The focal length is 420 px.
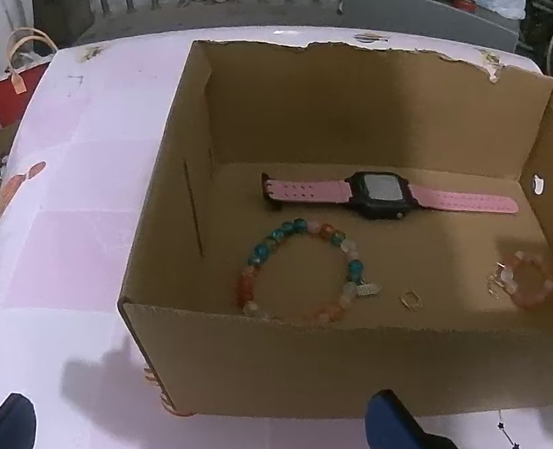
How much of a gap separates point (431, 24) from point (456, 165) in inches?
37.54

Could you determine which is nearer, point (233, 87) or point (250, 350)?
point (250, 350)

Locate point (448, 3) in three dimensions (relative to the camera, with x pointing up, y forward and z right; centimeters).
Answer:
(65.9, 102.7, 53.0)

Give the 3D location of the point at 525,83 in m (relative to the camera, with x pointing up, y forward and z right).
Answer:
(0.129, 0.303, 0.222)

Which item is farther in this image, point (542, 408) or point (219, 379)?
point (542, 408)

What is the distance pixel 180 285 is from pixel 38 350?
0.354ft

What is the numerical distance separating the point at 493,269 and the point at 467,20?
3.353ft

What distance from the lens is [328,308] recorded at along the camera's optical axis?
9.84 inches

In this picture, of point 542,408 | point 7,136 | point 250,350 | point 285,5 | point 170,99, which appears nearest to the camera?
point 250,350

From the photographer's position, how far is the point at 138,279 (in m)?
0.142

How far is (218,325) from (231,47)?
0.227 m

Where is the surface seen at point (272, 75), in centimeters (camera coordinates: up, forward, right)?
(11.4, 30.4, 0.1)

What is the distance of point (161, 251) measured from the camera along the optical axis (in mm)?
175

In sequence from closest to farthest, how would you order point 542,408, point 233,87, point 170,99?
point 542,408 → point 233,87 → point 170,99

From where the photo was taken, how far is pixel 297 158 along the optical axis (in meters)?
0.347

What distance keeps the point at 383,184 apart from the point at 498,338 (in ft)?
0.621

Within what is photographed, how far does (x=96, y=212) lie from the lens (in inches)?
11.88

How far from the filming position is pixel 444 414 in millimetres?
203

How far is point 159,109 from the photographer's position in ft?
1.329

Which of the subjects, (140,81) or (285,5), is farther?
(285,5)

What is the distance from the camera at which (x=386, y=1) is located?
111.2cm

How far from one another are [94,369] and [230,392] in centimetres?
9.9

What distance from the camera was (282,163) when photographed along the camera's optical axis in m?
0.348
